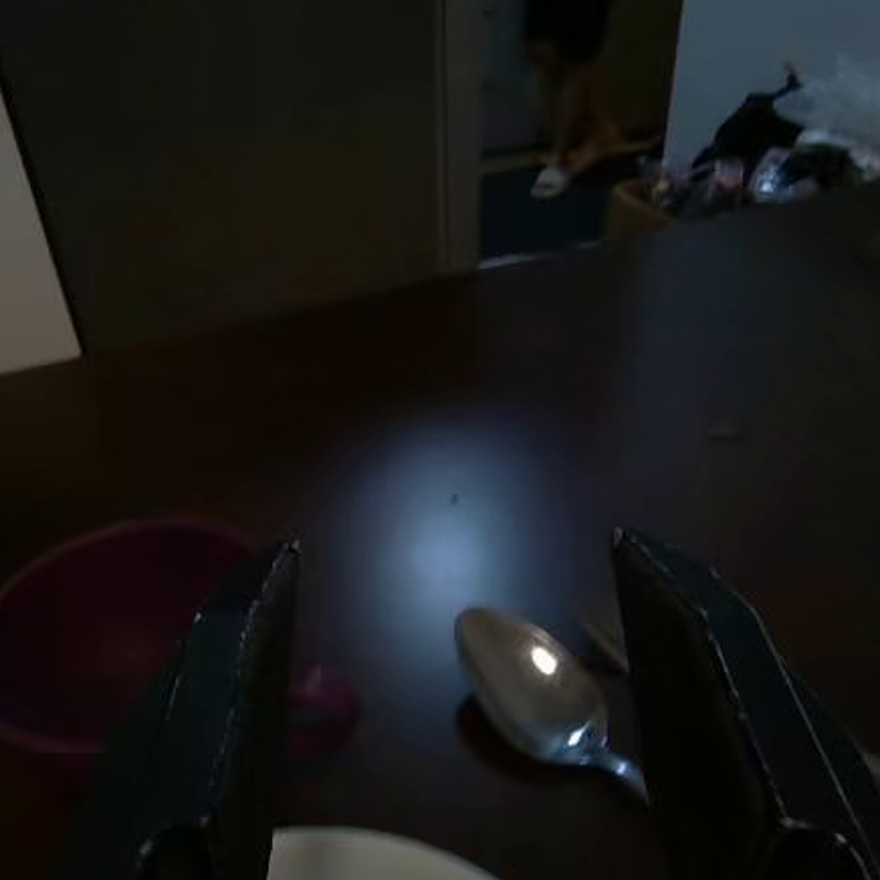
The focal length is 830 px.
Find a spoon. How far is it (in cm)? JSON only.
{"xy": [535, 693], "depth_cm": 27.3}
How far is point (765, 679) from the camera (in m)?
0.075
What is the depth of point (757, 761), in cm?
6.8
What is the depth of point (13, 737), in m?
0.213
